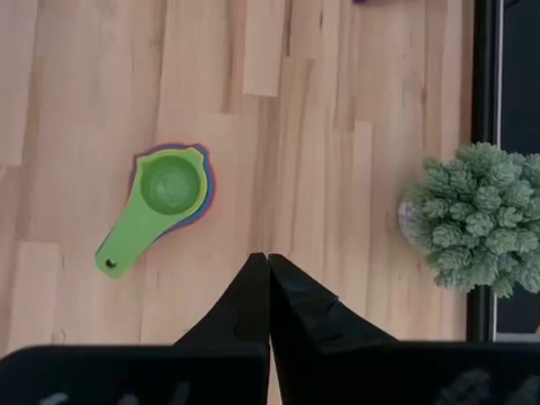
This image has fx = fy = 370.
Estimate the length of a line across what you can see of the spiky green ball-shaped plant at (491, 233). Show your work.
Physical size ≈ 12.6 cm
Edges: (483, 284), (506, 153)
Size in pixels = √((506 - 483)² + (284 - 153)²) = 133 px
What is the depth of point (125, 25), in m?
0.409
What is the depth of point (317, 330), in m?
0.064
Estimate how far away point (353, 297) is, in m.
0.427
